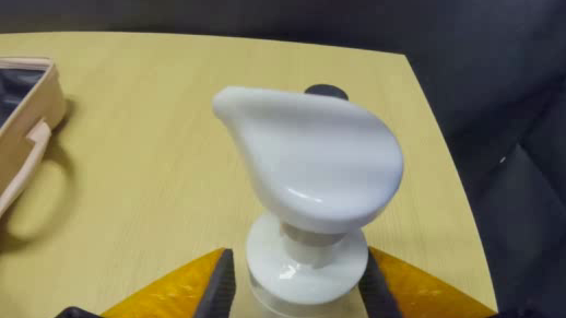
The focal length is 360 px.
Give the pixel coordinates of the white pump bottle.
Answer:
(306, 180)

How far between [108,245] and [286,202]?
0.804ft

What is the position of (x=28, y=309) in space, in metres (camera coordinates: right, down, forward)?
(-0.203, 0.145, 0.209)

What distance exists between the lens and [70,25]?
556 millimetres

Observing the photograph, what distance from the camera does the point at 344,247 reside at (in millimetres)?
130

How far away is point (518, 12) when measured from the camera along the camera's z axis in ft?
1.680

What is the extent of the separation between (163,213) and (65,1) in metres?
0.534

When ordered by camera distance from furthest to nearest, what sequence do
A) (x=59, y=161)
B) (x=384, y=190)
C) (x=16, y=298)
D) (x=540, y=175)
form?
(x=540, y=175) → (x=59, y=161) → (x=16, y=298) → (x=384, y=190)

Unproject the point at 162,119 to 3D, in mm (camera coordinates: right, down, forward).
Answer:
(-135, -49, 384)

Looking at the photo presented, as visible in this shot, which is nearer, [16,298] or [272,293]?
[272,293]

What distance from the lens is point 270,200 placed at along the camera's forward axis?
3.52 inches

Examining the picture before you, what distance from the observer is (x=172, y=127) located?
14.83 inches

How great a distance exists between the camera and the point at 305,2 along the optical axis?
540 mm

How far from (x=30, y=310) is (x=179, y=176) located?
0.670 feet

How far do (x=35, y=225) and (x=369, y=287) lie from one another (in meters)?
0.292

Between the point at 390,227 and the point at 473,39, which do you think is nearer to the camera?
the point at 390,227

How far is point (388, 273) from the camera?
0.128 meters

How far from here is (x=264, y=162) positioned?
0.291 feet
